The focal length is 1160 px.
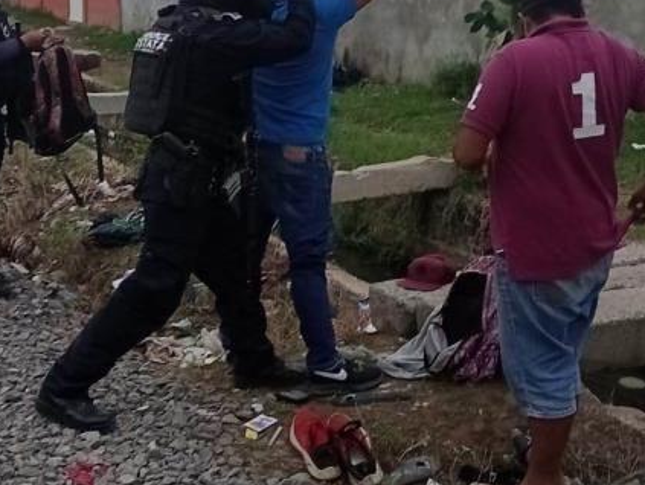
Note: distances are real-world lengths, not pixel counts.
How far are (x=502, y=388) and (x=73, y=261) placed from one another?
2806 millimetres

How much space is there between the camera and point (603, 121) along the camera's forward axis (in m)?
3.39

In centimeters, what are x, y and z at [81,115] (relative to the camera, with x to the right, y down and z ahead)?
(-120, -63, 570)

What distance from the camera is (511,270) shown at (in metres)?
3.55

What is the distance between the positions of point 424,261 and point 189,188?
5.98ft

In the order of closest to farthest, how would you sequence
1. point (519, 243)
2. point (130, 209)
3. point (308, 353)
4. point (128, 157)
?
point (519, 243) → point (308, 353) → point (130, 209) → point (128, 157)

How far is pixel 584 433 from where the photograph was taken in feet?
14.2

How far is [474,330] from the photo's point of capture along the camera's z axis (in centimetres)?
485

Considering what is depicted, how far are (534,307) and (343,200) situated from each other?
13.5 feet

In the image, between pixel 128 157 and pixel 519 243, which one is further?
pixel 128 157

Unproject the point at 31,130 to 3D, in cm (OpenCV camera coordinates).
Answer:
(-146, -56, 573)

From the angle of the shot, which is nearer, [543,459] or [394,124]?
[543,459]

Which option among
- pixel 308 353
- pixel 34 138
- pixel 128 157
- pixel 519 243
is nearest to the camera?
pixel 519 243

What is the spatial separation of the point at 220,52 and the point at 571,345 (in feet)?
4.96

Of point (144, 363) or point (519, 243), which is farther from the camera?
point (144, 363)

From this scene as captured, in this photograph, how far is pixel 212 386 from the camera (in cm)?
482

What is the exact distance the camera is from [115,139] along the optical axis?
9.85 meters

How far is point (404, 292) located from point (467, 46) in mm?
7182

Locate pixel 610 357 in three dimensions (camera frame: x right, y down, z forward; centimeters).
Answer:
(118, 47, 488)

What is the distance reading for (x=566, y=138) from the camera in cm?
337

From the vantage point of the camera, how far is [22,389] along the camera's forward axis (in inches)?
185

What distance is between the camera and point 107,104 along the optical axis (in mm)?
9980

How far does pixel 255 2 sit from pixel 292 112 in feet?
1.49
